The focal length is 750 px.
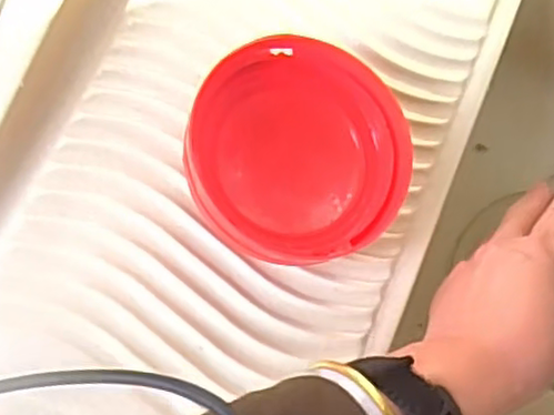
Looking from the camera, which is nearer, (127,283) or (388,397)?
(388,397)

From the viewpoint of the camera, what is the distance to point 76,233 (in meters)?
0.37

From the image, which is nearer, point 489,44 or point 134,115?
point 134,115

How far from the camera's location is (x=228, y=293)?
377 millimetres

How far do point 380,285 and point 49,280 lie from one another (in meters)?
0.17

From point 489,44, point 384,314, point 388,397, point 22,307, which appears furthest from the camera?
point 489,44

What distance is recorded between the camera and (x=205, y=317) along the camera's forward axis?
14.68 inches

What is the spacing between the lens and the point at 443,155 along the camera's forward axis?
0.42 meters

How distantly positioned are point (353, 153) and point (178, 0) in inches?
4.84

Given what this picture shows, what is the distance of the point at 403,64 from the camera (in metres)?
0.42

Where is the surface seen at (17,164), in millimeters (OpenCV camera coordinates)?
(-128, -21, 367)

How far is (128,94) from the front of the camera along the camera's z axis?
0.38m

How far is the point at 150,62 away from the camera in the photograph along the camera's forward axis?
386 mm

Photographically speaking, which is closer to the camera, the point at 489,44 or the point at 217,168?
the point at 217,168

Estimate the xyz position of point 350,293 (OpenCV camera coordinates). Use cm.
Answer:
(3.9, 4.5, 39.2)

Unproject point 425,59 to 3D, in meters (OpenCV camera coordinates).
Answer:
(0.085, -0.084, 0.424)

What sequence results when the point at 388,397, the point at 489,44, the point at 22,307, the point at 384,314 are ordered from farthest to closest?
1. the point at 489,44
2. the point at 384,314
3. the point at 22,307
4. the point at 388,397

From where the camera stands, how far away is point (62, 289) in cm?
36.4

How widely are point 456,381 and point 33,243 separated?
209mm

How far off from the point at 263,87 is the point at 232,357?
137mm

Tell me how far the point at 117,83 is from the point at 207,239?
9.2 cm

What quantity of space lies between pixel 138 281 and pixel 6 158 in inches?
3.42

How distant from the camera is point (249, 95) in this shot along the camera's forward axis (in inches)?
14.84
